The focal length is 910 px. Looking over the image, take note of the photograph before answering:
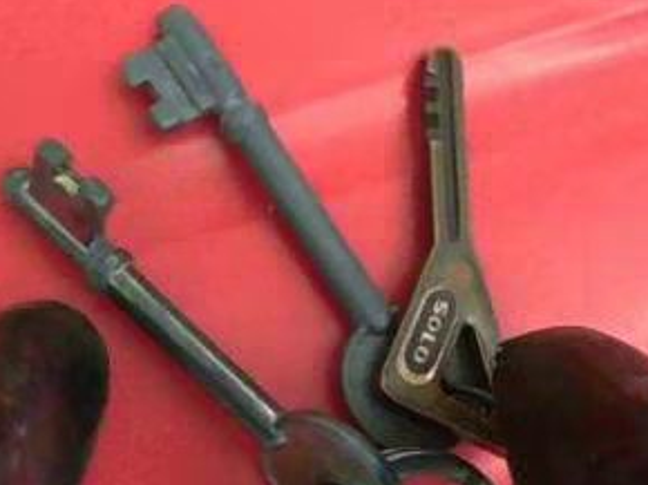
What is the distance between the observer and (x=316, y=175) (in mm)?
125

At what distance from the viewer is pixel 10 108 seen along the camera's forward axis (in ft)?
0.39

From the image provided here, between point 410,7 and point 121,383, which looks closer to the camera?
point 121,383

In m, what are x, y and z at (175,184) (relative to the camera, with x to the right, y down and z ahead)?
(-0.020, -0.008, 0.121)

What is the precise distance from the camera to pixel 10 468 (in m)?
0.07

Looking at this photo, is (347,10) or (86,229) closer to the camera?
(86,229)

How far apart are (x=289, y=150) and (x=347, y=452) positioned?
0.144 ft

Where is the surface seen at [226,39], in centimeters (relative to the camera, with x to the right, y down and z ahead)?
(-1.4, -2.8, 12.8)

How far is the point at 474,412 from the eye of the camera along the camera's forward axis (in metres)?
0.11

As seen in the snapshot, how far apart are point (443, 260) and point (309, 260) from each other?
0.057ft

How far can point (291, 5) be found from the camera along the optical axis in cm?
13.1

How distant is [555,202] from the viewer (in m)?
0.13

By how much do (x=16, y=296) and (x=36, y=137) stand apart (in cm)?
2.2

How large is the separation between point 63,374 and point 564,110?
0.08m

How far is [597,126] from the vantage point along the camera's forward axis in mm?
134

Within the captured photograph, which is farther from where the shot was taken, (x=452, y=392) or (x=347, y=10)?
(x=347, y=10)

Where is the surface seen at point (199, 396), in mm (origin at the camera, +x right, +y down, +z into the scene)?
(-16, 20, 113)

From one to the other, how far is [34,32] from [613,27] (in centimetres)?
8.4

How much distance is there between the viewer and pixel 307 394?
11.5 centimetres

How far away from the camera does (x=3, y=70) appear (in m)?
0.12
